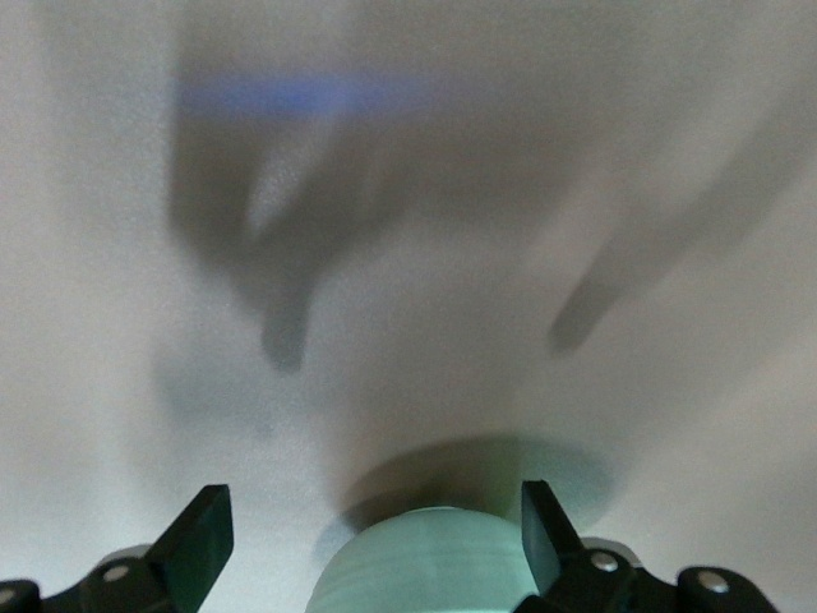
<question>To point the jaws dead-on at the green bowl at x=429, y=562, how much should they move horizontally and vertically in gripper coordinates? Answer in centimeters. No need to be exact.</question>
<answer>Right: 2 cm, then down: 4 cm</answer>
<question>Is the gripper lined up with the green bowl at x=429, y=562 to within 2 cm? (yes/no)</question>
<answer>No</answer>
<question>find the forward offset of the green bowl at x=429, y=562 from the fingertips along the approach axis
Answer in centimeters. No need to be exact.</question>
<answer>About 2 cm</answer>
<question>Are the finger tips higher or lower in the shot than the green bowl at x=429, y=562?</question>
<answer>Higher</answer>
